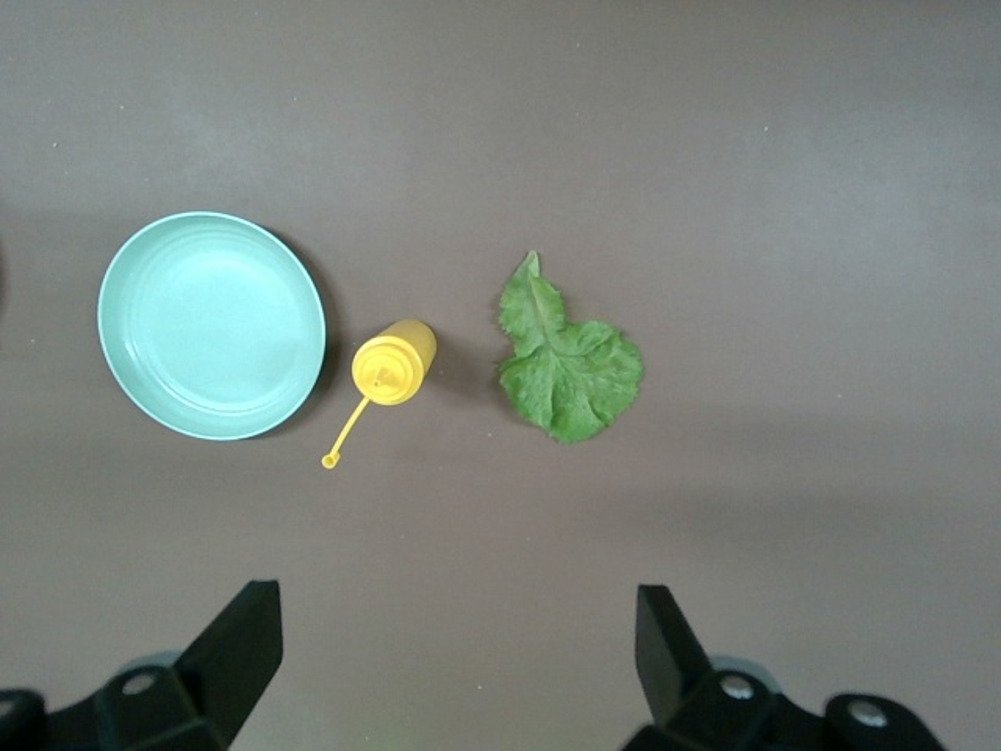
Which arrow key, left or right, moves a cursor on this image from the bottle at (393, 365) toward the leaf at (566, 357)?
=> right
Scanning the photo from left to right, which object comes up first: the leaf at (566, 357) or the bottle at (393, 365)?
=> the bottle
